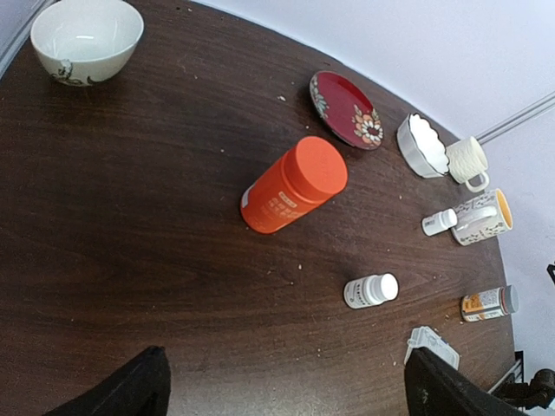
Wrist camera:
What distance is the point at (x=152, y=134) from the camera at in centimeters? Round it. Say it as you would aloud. Twenty-seven centimetres
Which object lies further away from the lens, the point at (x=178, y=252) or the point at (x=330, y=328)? The point at (x=330, y=328)
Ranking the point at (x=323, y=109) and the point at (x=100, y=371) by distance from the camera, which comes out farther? The point at (x=323, y=109)
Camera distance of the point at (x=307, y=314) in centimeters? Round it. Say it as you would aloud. Thirty centimetres
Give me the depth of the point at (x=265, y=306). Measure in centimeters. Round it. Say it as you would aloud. Twenty-eight centimetres
